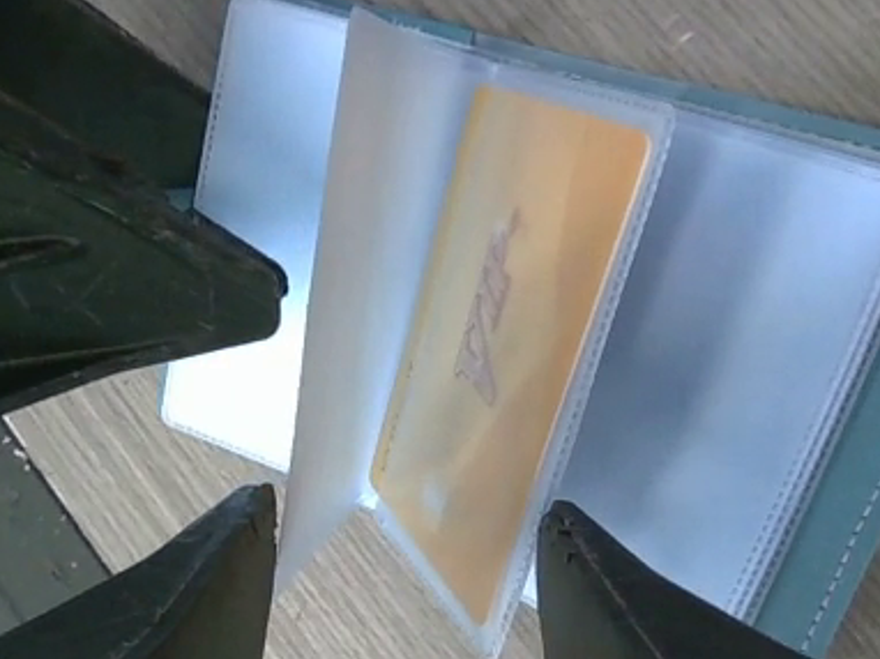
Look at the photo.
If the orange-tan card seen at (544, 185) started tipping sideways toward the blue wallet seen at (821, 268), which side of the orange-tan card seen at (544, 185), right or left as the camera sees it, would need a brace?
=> right
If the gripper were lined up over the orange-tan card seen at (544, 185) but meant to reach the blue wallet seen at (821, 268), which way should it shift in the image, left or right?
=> right
